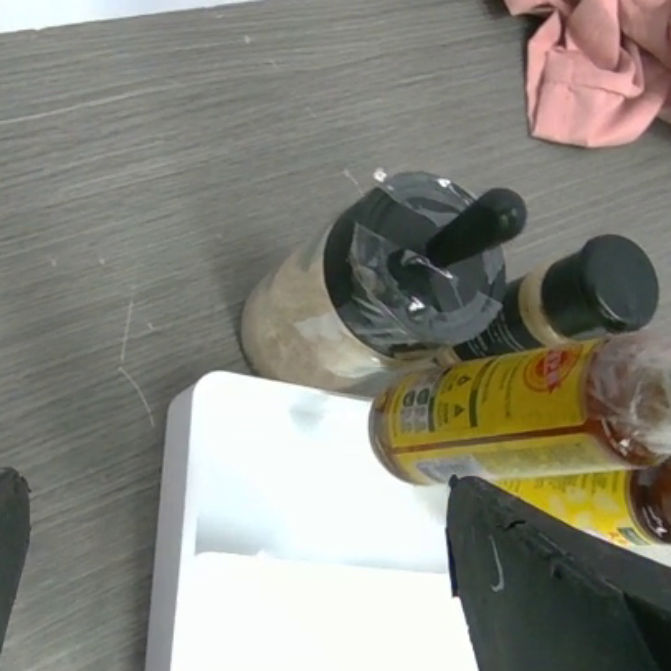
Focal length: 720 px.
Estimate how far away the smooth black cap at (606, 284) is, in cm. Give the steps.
Actual size ≈ 4.5 cm
Opposite edges: (540, 296), (656, 276)
Size in the image = √((656 − 540)² + (296 − 276)²) = 118 px
Distance from the camera = focal length × actual size ÷ size in the image = 720 × 4.5 ÷ 118 = 27.5 cm
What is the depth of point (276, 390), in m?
0.291
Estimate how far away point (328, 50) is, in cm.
38.0
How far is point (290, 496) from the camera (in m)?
0.325
